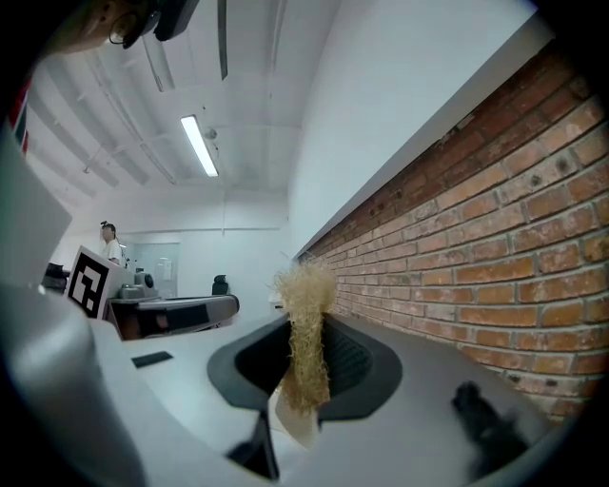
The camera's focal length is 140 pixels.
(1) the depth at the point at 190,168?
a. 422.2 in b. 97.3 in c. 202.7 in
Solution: b
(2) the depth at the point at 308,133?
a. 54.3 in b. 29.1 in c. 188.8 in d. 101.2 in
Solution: a
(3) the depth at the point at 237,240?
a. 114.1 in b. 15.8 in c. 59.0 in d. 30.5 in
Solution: a
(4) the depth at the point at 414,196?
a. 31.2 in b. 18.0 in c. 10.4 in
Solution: b
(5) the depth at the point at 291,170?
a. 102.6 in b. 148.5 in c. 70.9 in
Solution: a
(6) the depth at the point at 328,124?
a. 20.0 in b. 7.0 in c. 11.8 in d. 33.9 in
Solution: d
